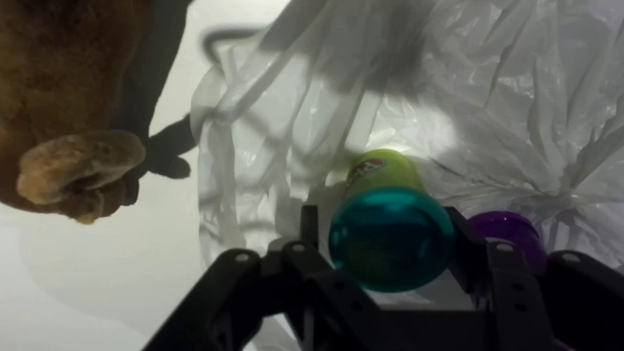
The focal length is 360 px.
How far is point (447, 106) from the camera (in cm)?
16.5
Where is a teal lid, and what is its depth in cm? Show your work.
Position in the image: (390, 243)
Edge pixels: (328, 239), (454, 239)
Size in pixels = 454 - 328 = 126 px
True size: about 4.8 cm
Distance from the camera = focal length * true size / size in pixels = 360 * 4.8 / 126 = 13.7 cm
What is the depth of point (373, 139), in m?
0.177
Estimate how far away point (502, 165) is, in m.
0.177
